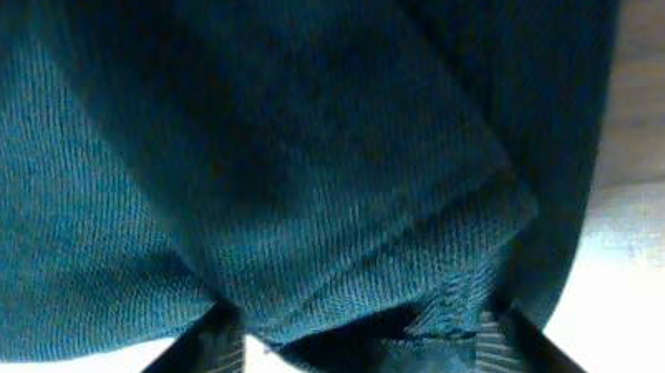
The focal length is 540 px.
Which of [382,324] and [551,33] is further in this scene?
[382,324]

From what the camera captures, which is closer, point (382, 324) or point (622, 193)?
point (622, 193)

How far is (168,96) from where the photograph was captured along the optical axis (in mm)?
79

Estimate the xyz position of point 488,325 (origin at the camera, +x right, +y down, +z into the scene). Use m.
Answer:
(0.026, 0.023, 0.089)

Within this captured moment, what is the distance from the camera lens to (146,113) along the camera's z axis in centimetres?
8.1

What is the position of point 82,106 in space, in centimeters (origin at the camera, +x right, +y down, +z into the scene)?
(-3.8, -1.2, 8.2)

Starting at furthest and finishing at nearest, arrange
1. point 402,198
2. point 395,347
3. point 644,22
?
point 395,347, point 402,198, point 644,22

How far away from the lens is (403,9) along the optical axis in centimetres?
6.7

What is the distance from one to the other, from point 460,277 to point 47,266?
3.06 inches

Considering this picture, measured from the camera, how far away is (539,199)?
0.081 meters

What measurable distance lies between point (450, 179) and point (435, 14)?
0.99 inches

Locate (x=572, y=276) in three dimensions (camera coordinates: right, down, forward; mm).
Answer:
(40, 15, 89)

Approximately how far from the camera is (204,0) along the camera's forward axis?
71 millimetres

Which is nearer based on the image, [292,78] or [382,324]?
[292,78]

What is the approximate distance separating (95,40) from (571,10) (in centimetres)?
6.3

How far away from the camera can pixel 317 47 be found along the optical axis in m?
0.072

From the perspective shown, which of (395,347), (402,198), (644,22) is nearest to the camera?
(644,22)

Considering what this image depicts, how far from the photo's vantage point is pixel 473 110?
7.4cm

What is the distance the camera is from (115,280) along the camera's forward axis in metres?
0.107

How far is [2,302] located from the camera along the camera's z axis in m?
0.117

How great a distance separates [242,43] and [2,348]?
9.8 centimetres

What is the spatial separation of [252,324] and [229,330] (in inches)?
0.48

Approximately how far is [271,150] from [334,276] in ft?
0.080
